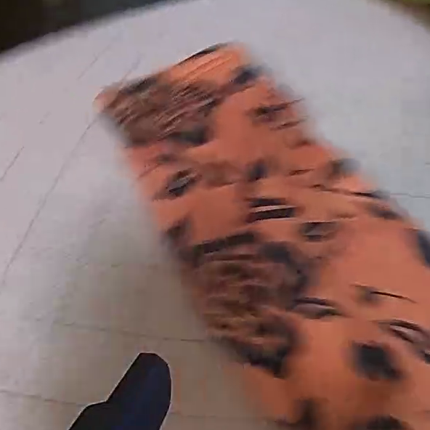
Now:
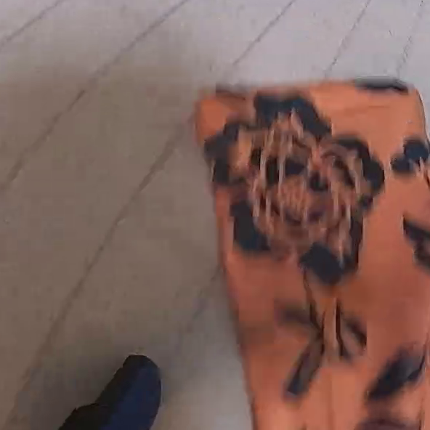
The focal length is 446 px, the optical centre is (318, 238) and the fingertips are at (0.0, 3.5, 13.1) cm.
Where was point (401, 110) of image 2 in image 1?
[230, 55]
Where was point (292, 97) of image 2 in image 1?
[154, 78]
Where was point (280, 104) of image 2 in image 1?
[145, 84]
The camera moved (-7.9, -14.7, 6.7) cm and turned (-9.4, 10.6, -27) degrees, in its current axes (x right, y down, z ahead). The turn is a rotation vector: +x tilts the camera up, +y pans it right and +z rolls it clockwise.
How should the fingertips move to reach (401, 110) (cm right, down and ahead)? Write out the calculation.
In image 1: (230, 55)
Lens distortion: too large to triangulate
Depth by eye ≈ 18.7 cm
Right of the camera ≈ 3.6 cm
Down from the camera ≈ -5.6 cm
Offset = (right, down, depth) − fingertips = (3.6, -5.6, 18.7) − (0.0, 3.5, 13.1) = (3.6, -9.1, 5.6) cm
Between the fingers? no
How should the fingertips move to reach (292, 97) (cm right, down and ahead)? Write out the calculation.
In image 1: (154, 78)
Lens distortion: too large to triangulate
Depth by eye ≈ 16.3 cm
Right of the camera ≈ -1.0 cm
Down from the camera ≈ -5.3 cm
Offset = (right, down, depth) − fingertips = (-1.0, -5.3, 16.3) − (0.0, 3.5, 13.1) = (-1.0, -8.8, 3.2) cm
Between the fingers? no
